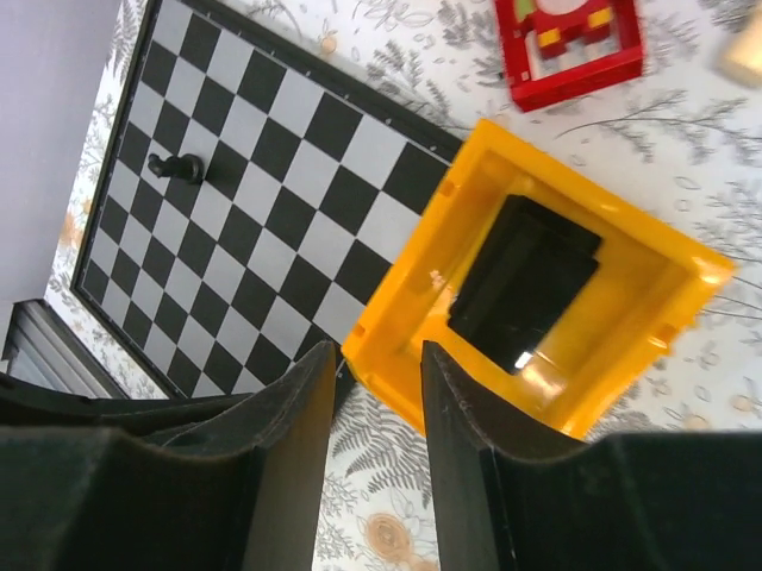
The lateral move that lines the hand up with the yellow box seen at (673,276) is 129 mm right.
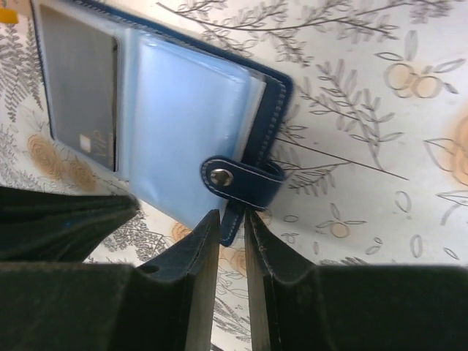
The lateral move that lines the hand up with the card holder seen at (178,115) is 27 mm left.
